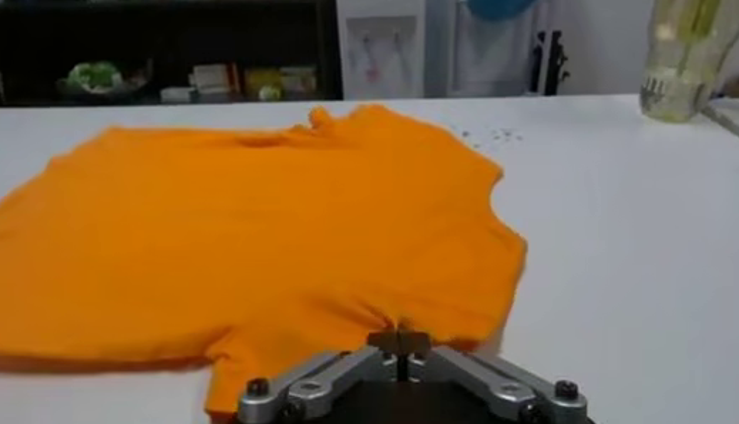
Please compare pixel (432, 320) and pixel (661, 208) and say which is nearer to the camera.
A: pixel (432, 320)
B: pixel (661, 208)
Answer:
A
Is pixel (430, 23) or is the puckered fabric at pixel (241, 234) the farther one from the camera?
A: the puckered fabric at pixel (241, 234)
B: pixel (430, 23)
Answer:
B
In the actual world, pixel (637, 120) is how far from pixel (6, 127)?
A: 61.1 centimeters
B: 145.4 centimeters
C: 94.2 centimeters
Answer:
C
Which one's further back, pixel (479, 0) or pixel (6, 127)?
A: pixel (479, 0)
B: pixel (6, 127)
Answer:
A
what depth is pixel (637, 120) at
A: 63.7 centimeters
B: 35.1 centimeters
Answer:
A
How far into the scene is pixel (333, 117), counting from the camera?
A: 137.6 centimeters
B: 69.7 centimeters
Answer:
B
